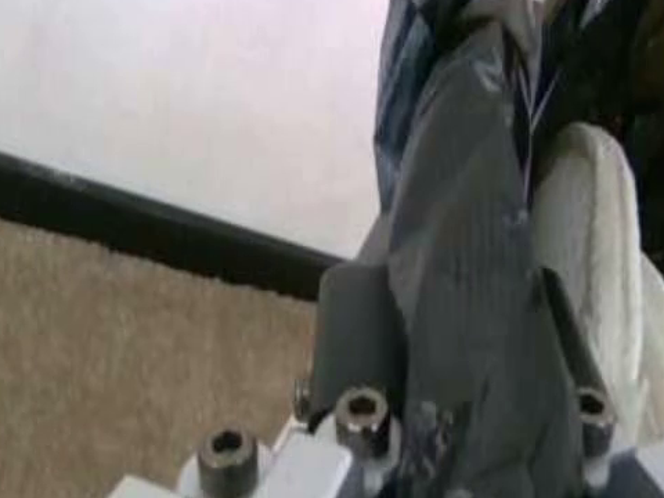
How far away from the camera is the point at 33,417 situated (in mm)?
455

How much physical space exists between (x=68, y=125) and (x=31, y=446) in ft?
0.526

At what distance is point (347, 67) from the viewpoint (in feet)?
1.441

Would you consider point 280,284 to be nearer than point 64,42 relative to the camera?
No

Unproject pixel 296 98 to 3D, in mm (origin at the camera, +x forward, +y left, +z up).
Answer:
(457, 23, 75)

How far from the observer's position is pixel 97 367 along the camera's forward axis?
0.488 metres

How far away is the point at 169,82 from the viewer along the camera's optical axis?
1.450 feet

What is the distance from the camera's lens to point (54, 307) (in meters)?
0.491

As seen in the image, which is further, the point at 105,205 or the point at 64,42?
the point at 105,205

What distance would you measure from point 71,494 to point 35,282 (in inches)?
4.68

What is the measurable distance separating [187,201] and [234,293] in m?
0.074

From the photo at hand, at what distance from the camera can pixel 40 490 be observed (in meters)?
0.440

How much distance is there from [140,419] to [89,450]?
38 millimetres

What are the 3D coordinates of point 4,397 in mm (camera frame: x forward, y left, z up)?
(451, 213, -73)

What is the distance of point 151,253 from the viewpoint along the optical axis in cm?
53.4

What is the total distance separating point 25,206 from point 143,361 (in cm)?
11.8

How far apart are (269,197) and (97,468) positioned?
0.188m

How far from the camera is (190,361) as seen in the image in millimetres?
521

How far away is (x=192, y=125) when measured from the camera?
0.468m

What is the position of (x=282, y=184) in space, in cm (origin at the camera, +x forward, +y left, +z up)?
(51.3, 3.6, 3.6)
